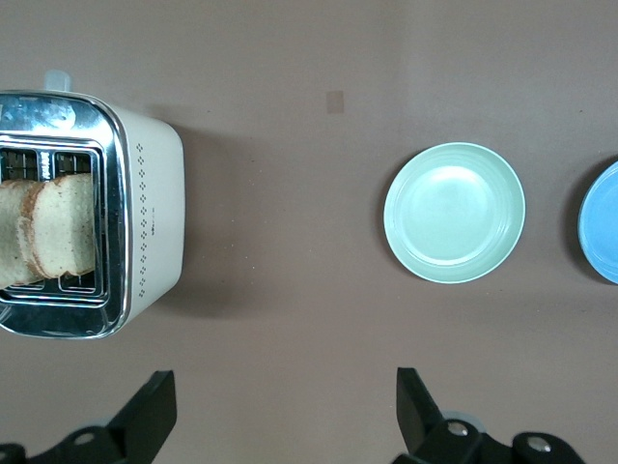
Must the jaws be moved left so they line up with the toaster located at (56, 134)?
Yes.
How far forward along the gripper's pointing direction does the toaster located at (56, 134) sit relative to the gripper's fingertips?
19.9 cm.
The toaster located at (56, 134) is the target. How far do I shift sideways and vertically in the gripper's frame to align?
Left: 23.2 cm, then up: 14.1 cm.
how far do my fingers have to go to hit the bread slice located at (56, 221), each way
Left: 23.5 cm, then up: 5.9 cm, then forward: 19.7 cm.
